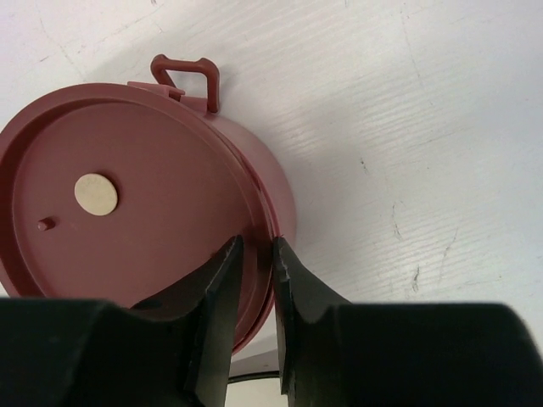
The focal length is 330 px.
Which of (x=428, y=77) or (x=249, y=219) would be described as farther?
(x=428, y=77)

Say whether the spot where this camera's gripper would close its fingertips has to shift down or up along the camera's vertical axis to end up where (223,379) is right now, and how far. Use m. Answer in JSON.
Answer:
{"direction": "down", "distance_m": 0.028}

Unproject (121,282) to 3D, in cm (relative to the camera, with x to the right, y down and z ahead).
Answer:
(-7.4, 3.7, 16.4)

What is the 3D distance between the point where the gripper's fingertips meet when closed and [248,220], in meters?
0.013

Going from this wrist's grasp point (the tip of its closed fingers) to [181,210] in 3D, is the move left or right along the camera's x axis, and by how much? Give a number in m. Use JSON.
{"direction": "left", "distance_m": 0.035}

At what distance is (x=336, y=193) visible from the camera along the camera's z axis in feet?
0.687

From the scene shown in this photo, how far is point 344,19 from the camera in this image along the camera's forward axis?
0.189m

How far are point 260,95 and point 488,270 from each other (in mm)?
177

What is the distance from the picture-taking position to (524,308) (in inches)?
7.97

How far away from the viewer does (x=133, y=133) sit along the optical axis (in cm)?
14.7

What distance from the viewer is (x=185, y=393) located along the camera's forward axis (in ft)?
0.198

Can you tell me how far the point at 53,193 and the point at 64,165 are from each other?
0.016 m

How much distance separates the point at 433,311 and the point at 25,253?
199 millimetres

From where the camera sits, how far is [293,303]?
0.254 ft

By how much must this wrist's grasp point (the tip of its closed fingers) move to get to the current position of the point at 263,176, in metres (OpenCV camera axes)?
(0.002, -0.031, 0.002)

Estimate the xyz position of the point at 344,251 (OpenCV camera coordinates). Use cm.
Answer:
(4.7, 2.8, 21.6)

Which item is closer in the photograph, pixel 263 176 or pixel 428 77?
pixel 263 176

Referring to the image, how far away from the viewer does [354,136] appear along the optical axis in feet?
0.659

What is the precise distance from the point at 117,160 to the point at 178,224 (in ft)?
0.132

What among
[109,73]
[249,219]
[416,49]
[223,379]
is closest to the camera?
[223,379]

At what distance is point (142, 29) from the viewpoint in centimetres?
21.0

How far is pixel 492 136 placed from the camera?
0.188 meters

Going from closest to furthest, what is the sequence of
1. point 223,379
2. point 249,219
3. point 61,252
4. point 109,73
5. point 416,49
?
point 223,379, point 249,219, point 61,252, point 416,49, point 109,73

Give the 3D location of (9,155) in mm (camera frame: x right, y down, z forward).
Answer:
(-123, -25, 154)

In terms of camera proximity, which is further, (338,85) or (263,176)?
(338,85)

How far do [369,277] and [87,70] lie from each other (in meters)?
0.233

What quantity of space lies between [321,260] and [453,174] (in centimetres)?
9.6
